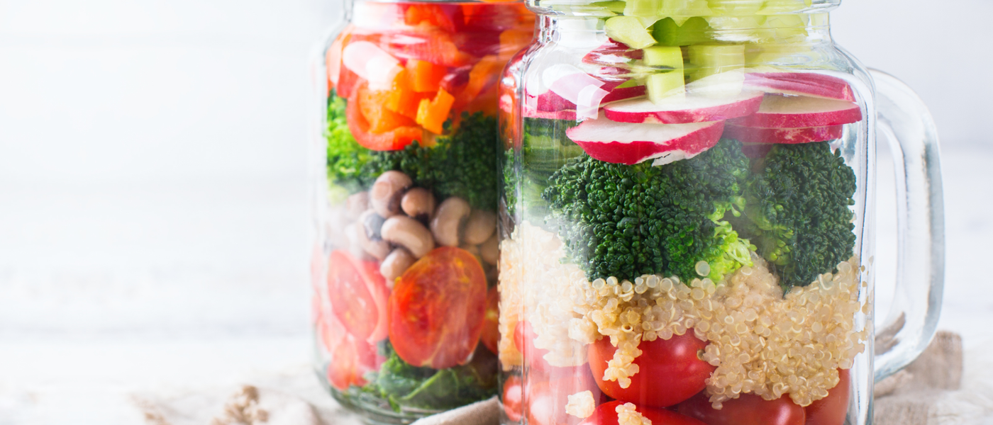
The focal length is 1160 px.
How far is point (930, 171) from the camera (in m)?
0.292
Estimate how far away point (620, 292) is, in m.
0.250
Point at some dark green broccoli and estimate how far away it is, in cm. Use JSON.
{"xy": [652, 215], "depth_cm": 24.5}
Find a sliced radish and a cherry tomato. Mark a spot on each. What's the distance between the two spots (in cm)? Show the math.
Sliced radish: pixel (643, 139), depth ≈ 24.0 cm
Cherry tomato: pixel (657, 370), depth ≈ 24.8 cm
Offset across the image ≈ 4.9 cm
Depth offset = 24.8 - 24.0 = 0.8 cm
Distance = √(offset across the image² + depth offset²) = √(4.9² + 0.8²) = 5.0 cm
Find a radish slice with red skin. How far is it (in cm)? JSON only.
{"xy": [683, 109], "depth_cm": 23.9}
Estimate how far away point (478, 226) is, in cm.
31.5
